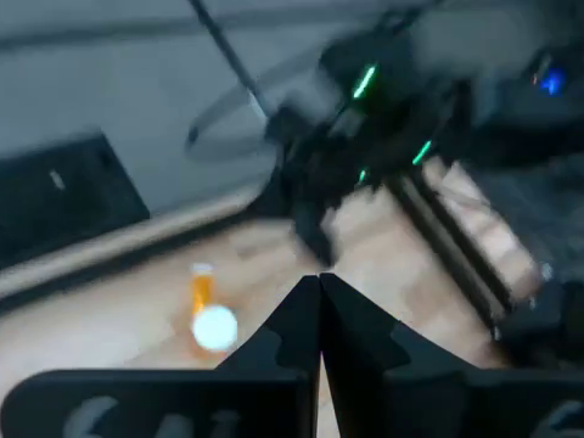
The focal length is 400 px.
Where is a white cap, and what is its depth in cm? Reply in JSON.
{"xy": [215, 324], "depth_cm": 43.4}
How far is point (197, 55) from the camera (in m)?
1.875
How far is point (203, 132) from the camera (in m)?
1.672
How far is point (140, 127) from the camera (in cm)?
157.3
